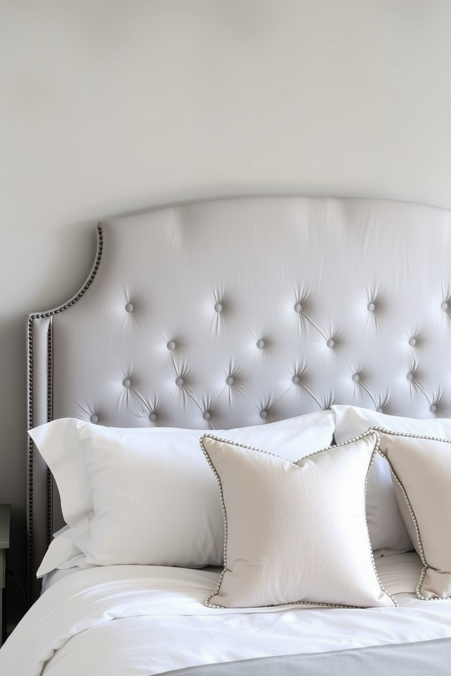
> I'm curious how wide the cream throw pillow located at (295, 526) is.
~0.52 m
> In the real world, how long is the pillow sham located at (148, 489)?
~0.71 m
